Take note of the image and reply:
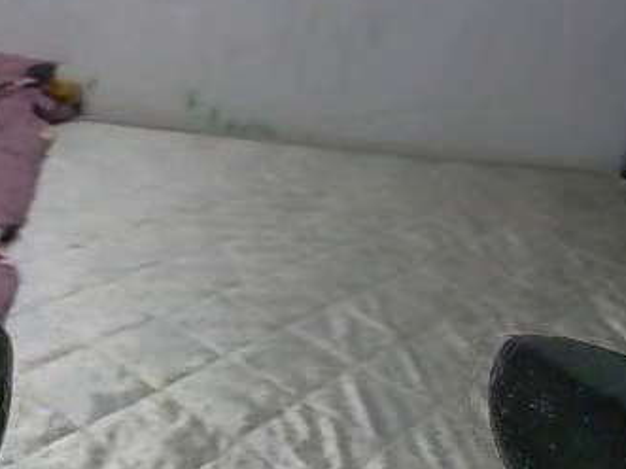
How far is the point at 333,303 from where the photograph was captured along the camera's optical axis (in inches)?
35.89

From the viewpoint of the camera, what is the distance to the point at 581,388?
8.5 cm

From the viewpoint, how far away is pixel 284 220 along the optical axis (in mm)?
1103

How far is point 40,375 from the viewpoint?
67.9 centimetres

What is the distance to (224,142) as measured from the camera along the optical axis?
1.364m

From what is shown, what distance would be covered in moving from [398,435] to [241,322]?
0.718 ft

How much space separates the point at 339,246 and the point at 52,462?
0.557m

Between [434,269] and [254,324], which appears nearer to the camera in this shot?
[254,324]

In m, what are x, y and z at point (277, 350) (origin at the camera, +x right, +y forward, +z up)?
(-0.038, 0.798, -0.122)

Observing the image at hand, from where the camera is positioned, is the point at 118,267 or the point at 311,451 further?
the point at 118,267

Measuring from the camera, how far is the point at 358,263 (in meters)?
1.020

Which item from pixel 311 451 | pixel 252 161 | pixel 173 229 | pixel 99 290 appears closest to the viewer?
pixel 311 451

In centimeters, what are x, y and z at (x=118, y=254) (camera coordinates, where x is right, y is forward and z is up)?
(-23.7, 91.9, -2.4)

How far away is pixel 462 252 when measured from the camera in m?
1.123

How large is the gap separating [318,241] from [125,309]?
334mm

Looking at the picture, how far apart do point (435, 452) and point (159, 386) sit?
25.9 cm

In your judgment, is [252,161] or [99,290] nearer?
[99,290]

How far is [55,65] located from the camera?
4.234ft

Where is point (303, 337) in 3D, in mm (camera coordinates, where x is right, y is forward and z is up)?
(-11, 832, -112)

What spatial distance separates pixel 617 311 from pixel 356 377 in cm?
44.0

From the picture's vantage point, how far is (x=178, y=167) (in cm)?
121.2

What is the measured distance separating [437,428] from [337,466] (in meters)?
0.125

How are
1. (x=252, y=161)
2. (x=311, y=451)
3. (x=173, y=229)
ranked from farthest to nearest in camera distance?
(x=252, y=161), (x=173, y=229), (x=311, y=451)
